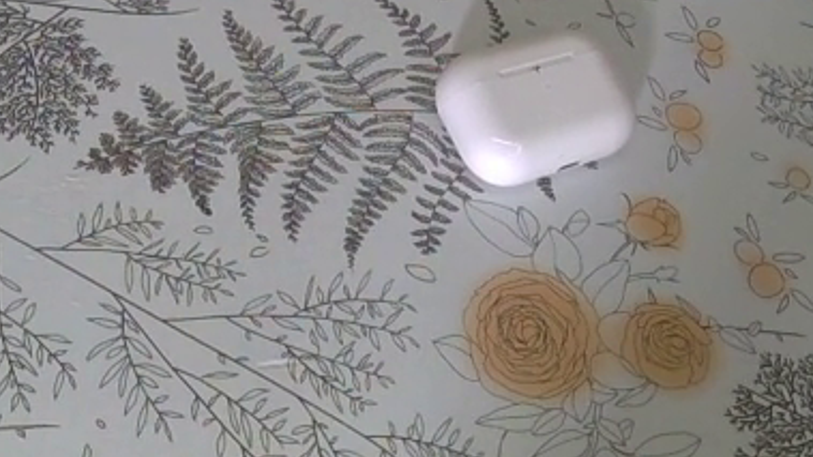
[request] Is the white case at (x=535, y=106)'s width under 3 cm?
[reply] No.
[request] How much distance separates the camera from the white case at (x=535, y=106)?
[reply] 24.8 cm.
